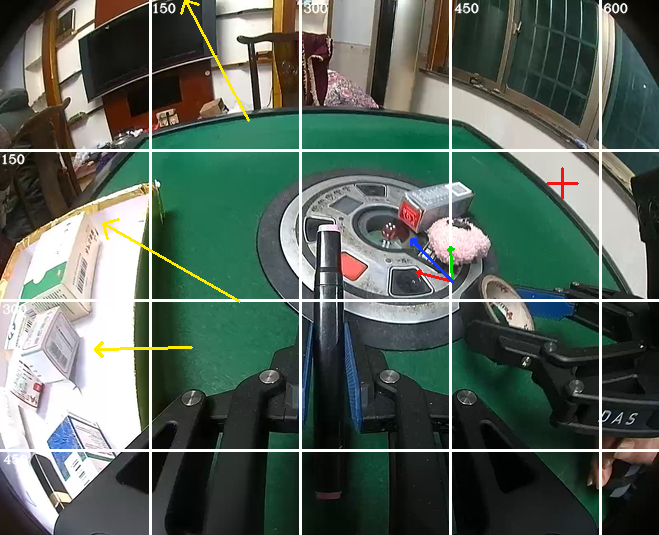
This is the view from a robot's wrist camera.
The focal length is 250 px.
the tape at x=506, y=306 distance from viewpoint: 0.146 metres
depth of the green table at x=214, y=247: 0.204 metres
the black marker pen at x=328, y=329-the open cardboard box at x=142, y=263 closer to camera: the black marker pen
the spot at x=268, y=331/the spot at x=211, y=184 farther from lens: the spot at x=211, y=184
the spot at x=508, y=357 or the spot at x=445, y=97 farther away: the spot at x=445, y=97
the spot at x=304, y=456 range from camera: 0.108 metres
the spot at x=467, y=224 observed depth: 0.201 metres
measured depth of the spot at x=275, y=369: 0.088 metres
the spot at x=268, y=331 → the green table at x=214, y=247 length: 0.095 metres
